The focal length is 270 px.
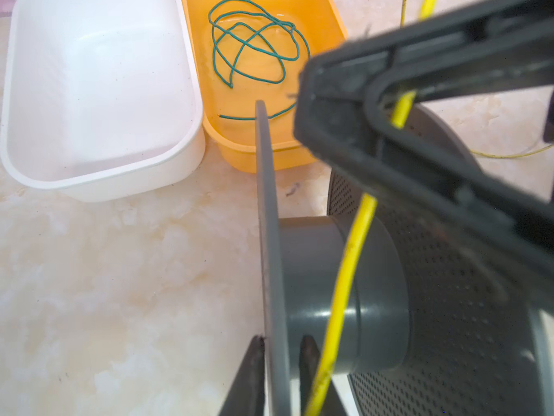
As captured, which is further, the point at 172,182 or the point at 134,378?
the point at 172,182

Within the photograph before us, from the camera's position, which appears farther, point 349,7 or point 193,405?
point 349,7

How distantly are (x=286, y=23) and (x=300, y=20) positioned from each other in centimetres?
3.1

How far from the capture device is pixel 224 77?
13.01 inches

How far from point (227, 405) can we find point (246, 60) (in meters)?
0.351

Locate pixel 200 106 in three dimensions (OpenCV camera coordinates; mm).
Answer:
(-66, -83, 235)

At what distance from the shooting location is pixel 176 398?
22.7cm

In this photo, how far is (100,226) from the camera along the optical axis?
0.883 feet

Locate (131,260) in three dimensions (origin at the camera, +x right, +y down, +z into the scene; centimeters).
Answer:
(-13.6, 4.5, 26.0)

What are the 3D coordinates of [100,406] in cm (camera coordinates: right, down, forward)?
(-13.9, 14.5, 22.3)

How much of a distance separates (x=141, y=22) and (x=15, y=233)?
0.264 metres

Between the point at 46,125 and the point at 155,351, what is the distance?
22.9 centimetres

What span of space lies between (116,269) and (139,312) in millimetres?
44

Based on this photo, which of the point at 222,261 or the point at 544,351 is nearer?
the point at 544,351

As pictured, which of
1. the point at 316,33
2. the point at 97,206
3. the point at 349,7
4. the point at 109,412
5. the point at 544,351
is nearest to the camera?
the point at 544,351

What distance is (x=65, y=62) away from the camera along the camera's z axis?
32.0 centimetres

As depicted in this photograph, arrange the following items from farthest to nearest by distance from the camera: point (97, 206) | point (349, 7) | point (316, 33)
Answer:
point (349, 7) > point (316, 33) > point (97, 206)

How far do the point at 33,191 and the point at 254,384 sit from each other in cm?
31.9

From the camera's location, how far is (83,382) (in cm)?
22.8

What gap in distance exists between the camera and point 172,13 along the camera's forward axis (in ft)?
1.053

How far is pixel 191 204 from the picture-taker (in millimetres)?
281

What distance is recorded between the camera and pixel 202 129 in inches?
9.48

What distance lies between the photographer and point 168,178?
26.0 centimetres
